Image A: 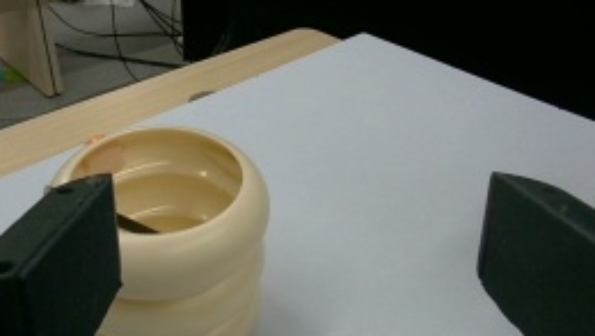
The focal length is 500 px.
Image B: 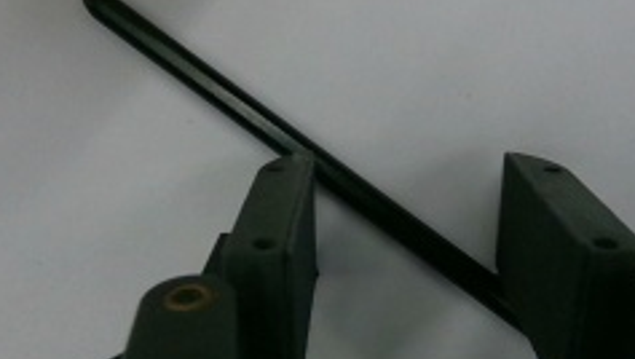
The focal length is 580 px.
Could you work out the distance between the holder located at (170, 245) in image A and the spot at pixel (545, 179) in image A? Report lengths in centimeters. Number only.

35.0

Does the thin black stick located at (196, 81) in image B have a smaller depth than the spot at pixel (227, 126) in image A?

yes

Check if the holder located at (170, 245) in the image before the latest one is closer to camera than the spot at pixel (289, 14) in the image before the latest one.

yes

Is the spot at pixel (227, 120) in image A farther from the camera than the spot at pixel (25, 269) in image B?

yes

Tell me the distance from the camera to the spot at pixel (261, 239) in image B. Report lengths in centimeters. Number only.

7.2

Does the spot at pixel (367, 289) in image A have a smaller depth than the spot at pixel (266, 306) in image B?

no

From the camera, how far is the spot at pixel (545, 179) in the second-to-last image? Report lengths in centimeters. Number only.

42.9

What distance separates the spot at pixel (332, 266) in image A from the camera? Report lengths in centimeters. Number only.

32.5

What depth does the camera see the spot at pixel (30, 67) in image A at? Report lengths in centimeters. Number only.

170.4

